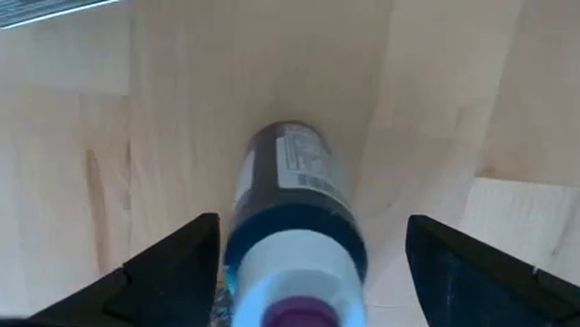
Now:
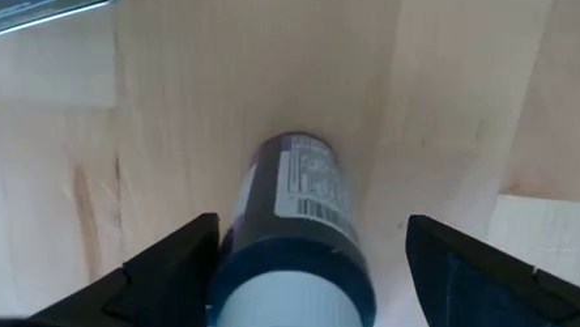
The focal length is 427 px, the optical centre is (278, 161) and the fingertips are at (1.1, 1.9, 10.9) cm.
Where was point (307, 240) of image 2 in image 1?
[308, 205]
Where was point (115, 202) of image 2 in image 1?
[125, 185]
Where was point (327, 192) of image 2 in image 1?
[321, 170]
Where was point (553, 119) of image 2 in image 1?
[521, 110]
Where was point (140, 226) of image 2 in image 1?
[148, 208]
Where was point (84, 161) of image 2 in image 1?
[95, 147]
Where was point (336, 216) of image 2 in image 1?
[331, 189]
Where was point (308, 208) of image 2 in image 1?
[307, 181]
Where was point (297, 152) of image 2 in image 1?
[291, 137]
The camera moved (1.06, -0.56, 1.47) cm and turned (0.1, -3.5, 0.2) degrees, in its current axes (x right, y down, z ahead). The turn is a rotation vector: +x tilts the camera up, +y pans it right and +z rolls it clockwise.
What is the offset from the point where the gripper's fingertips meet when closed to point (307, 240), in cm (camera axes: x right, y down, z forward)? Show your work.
In image 1: (308, 205)
Lens distortion: small
With the camera's turn undone = (308, 205) rotated by (-0.1, 3.5, -0.2) degrees = (335, 206)
Shift in y = 206 - 240 = -34 px
Pixels from centre = 206 - 161 = 45 px
Depth = (focal length × move down - pixels from centre × move ahead) / shift = (427 × (-0.56) - 45 × 1.47) / (-34) = (-239.12 - 66.15) / (-34) = -305.27 / (-34) = 9.0 cm
Right of the camera = (x - centre x) × depth / focal length = (307 - 278) × 9.0 / 427 = 0.6 cm
Down from the camera = (y - centre y) × depth / focal length = (240 - 161) × 9.0 / 427 = 1.7 cm
From the fingertips = (right, down, depth) - fingertips = (0.6, 1.7, 9.0) - (1.1, 1.9, 10.9) = (-0.5, -0.2, -1.9) cm
Is that point where the fingertips would close? yes
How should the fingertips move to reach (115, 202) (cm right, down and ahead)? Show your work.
In image 1: (125, 185)
Lens distortion: small
With the camera's turn undone = (125, 185) rotated by (-0.1, 3.5, -0.2) degrees = (154, 186)
Shift in x = 154 - 115 = 39 px
Pixels from centre = 154 - 278 = -124 px
Depth = (focal length × move right - pixels from centre × move ahead) / shift = (427 × 1.06 - (-124) × 1.47) / 39 = (452.62 - (-182.28)) / 39 = 634.9 / 39 = 16.3 cm
Right of the camera = (x - centre x) × depth / focal length = (115 - 278) × 16.3 / 427 = -6.2 cm
Down from the camera = (y - centre y) × depth / focal length = (202 - 161) × 16.3 / 427 = 1.6 cm
From the fingertips = (right, down, depth) - fingertips = (-6.2, 1.6, 16.3) - (1.1, 1.9, 10.9) = (-7.3, -0.3, 5.4) cm
Is that point where the fingertips would close? no
